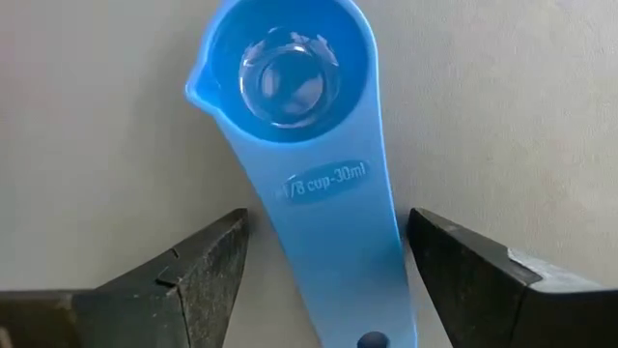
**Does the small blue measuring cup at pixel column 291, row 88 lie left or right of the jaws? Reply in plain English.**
I'm going with left.

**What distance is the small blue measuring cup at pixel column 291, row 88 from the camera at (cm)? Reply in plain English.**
9.5 centimetres from the camera.

